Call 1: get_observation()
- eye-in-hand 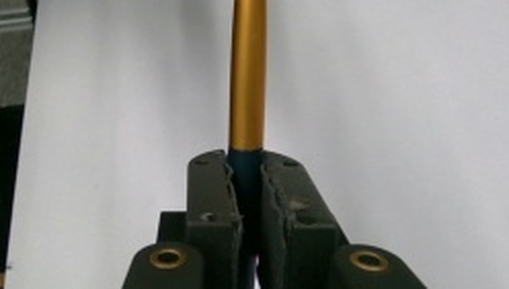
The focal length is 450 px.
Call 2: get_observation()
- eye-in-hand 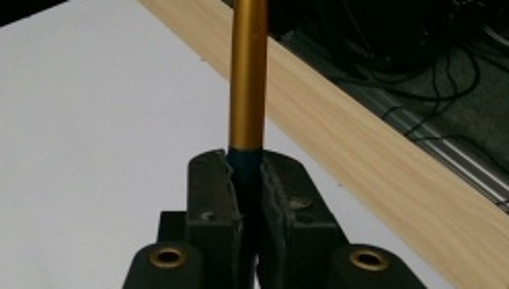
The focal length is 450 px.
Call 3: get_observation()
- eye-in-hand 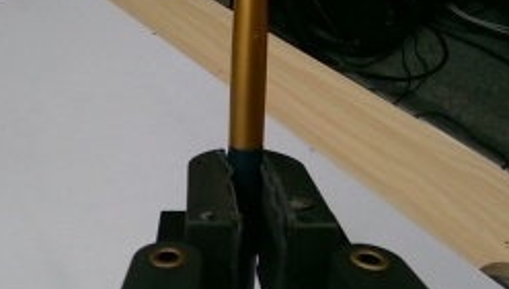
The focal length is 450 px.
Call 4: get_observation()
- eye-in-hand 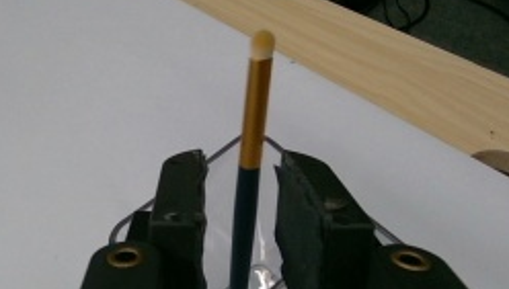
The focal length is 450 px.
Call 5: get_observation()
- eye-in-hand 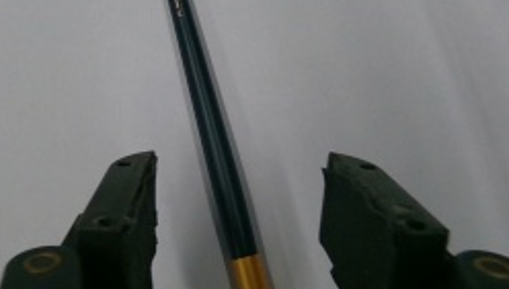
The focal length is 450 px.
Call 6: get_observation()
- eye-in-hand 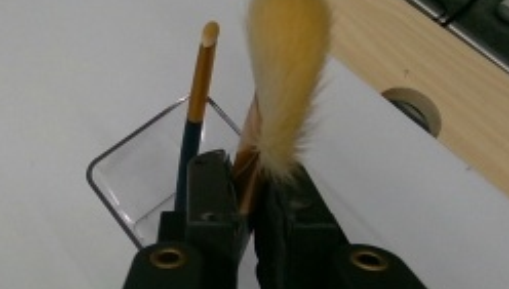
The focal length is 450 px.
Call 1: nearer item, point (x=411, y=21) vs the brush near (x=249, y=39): The brush near (x=249, y=39)
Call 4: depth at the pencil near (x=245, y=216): 14.7 centimeters
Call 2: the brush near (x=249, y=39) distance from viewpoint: 9.1 centimeters
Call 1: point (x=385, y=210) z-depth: 23.1 centimeters
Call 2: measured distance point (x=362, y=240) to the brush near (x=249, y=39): 27.6 centimeters
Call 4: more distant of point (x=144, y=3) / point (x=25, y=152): Point (x=144, y=3)
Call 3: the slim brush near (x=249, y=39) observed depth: 9.1 centimeters
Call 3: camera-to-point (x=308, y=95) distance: 40.2 centimeters
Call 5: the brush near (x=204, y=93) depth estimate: 12.9 centimeters
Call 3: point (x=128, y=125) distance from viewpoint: 34.3 centimeters
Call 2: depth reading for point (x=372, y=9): 143.3 centimeters
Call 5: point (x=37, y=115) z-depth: 12.5 centimeters
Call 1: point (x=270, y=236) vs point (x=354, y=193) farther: Point (x=354, y=193)
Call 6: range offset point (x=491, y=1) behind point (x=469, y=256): 103.2 centimeters
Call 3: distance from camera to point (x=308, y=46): 151.9 centimeters
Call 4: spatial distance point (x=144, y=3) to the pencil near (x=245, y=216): 29.0 centimeters
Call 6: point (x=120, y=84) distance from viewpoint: 30.5 centimeters
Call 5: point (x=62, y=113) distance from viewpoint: 12.6 centimeters
